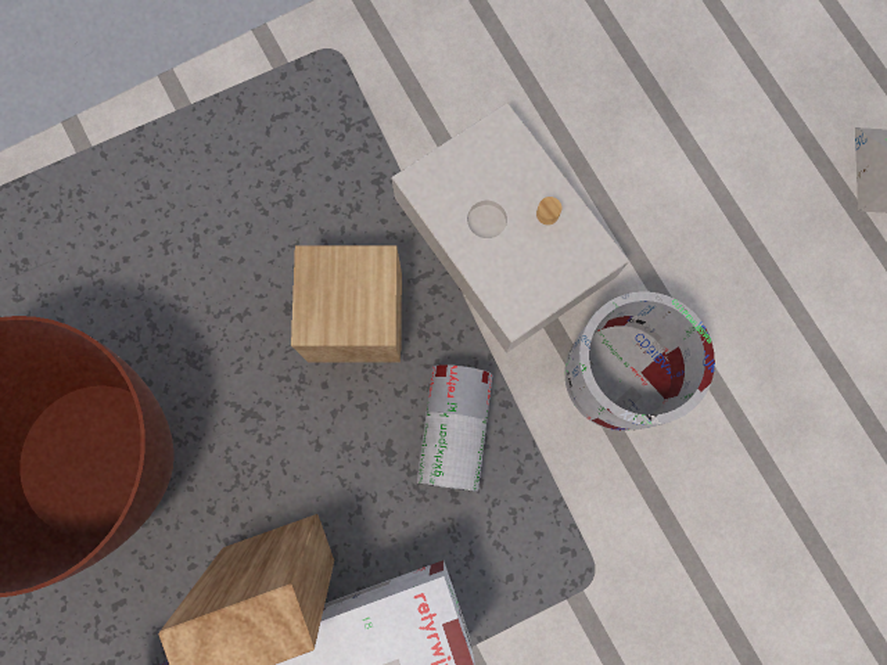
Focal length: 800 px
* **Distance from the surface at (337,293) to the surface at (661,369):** 14.6 cm
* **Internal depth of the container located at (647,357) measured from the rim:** 4.3 cm
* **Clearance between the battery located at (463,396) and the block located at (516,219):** 1.4 cm
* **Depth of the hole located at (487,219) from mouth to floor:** 0.6 cm
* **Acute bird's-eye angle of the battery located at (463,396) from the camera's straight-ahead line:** 8 deg
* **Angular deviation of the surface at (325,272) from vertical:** 90 deg
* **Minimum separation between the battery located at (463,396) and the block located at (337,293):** 1.5 cm
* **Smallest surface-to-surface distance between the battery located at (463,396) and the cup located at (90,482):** 9.9 cm
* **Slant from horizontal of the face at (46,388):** 74 deg
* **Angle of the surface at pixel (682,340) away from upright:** 1 deg
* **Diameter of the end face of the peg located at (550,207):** 1.0 cm
